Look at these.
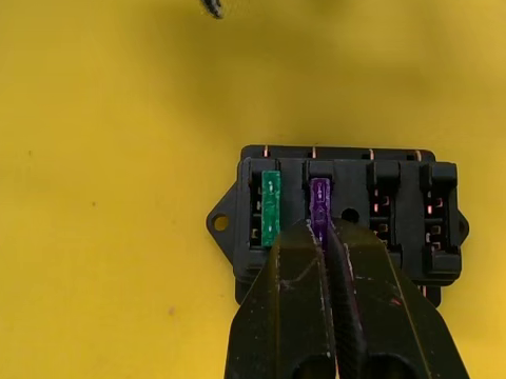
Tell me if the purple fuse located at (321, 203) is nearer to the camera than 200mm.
Yep
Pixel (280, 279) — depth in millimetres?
68
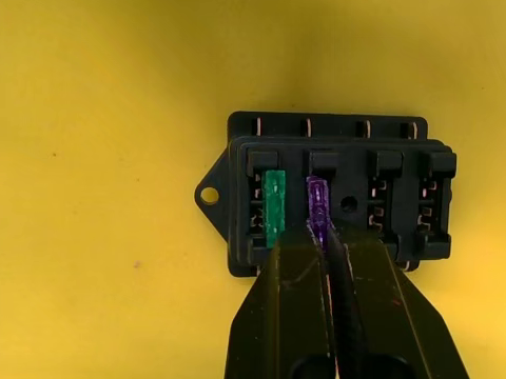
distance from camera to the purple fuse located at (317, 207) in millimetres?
106
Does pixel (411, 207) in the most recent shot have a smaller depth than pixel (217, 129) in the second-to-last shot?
Yep
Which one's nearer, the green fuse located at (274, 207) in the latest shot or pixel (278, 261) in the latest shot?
pixel (278, 261) in the latest shot
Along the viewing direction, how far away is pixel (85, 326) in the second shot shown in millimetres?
145
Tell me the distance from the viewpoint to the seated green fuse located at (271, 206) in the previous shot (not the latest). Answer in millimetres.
119
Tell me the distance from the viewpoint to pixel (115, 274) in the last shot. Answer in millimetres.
143
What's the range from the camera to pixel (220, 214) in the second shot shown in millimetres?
131
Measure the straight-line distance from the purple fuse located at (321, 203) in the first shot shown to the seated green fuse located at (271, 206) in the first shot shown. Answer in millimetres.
15
